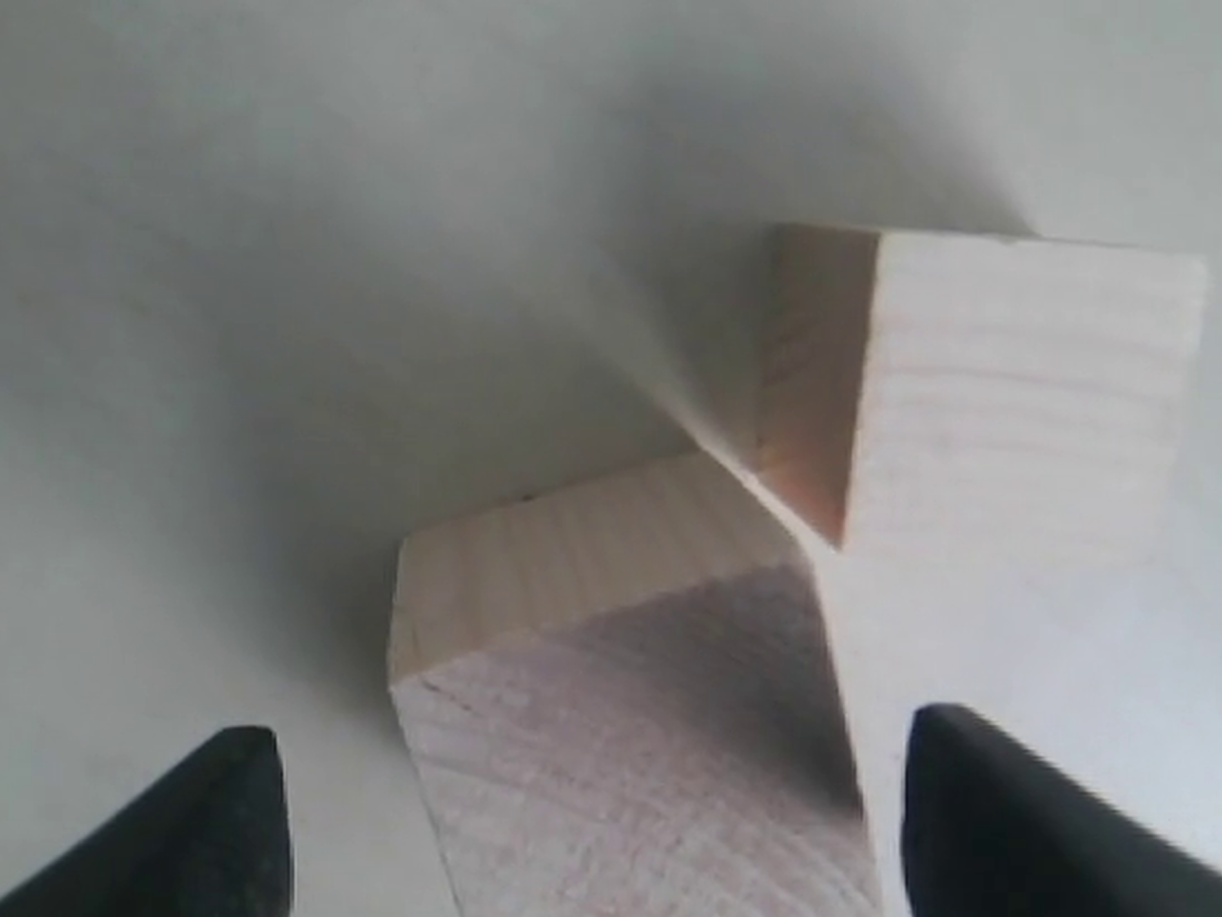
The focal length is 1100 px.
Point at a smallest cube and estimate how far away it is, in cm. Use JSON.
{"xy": [973, 396], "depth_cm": 12.5}
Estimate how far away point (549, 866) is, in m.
0.12
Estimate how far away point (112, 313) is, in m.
0.15
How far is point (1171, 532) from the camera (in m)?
0.18
